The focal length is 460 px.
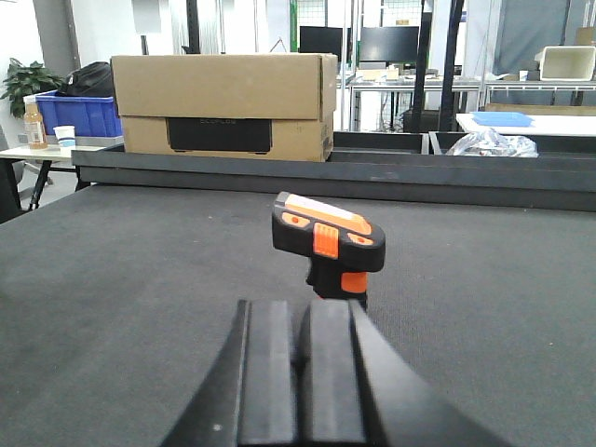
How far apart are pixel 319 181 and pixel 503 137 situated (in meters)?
0.986

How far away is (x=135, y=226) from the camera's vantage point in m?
0.859

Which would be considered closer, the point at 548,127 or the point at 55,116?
the point at 55,116

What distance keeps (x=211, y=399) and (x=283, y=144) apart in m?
0.970

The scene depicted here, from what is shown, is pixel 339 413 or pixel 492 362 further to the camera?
pixel 492 362

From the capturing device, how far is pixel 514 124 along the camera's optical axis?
7.006ft

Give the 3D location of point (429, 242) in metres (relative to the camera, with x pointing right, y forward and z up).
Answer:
(0.219, 0.768, -0.056)

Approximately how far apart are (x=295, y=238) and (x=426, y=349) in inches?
8.78

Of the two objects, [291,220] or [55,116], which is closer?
[291,220]

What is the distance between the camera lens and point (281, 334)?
9.7 centimetres

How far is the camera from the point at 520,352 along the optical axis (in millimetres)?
490

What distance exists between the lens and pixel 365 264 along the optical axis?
382 millimetres

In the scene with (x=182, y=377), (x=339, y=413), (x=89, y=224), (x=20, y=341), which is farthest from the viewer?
(x=89, y=224)

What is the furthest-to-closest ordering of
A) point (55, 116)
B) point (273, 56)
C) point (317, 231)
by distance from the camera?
1. point (55, 116)
2. point (273, 56)
3. point (317, 231)

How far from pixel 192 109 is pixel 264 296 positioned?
579mm

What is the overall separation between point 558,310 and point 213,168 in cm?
73.5

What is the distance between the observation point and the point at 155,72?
102.0 centimetres

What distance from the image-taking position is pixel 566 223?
0.828 meters

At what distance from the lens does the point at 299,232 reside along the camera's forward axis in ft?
1.239

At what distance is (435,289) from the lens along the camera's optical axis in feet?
2.040

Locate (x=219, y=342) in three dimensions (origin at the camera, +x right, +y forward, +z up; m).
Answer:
(-0.087, 0.516, -0.149)

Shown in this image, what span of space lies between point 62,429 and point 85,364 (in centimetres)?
8.8

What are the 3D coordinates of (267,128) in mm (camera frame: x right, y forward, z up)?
(-67, 1027, 181)
